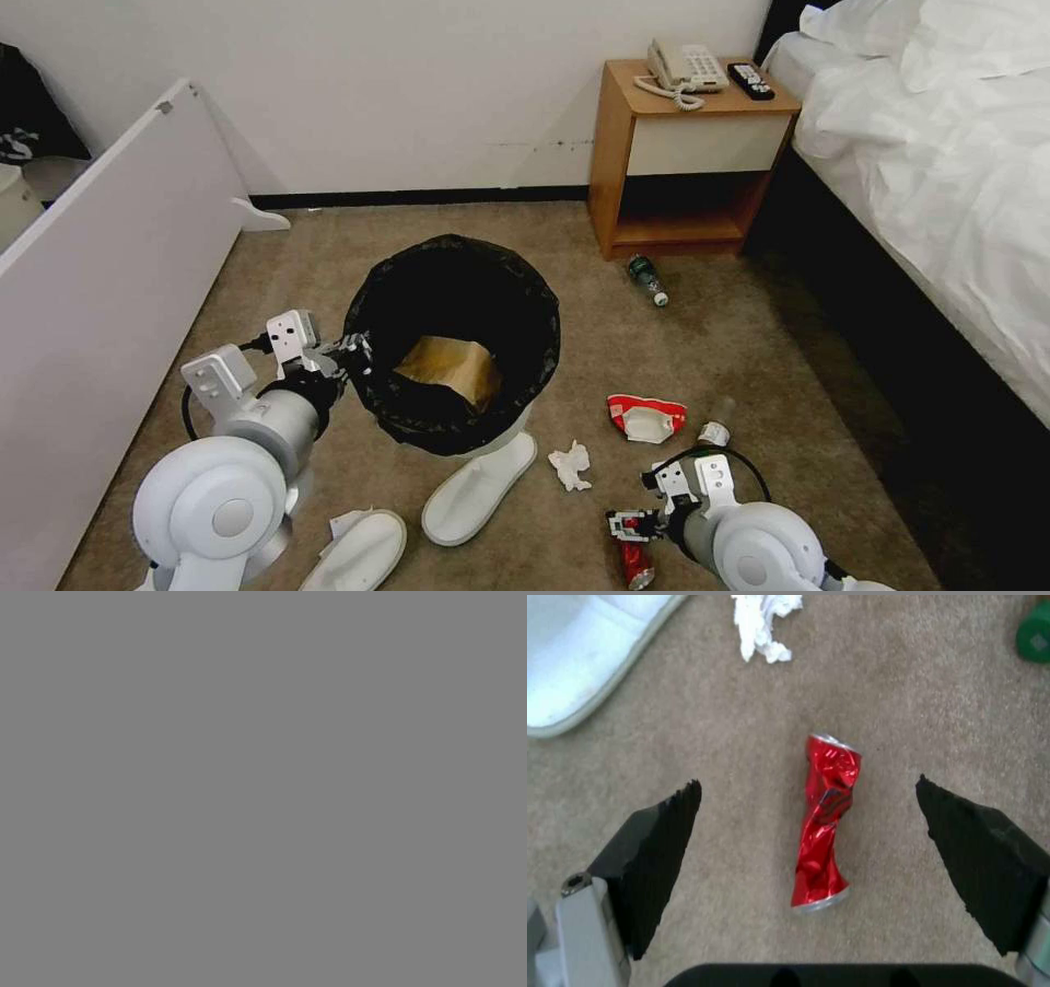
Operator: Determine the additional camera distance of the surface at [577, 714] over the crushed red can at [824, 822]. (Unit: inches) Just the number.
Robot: 1.7
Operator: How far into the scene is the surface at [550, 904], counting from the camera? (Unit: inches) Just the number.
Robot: 12.1
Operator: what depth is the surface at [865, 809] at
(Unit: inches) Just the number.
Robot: 11.1
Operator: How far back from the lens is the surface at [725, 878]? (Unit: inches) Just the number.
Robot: 11.5
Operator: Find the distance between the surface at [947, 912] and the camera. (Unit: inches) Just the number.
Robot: 10.6
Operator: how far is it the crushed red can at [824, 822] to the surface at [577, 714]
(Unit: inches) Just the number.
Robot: 11.0
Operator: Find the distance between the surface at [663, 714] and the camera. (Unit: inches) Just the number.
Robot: 12.1
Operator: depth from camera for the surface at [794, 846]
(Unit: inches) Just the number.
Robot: 11.3
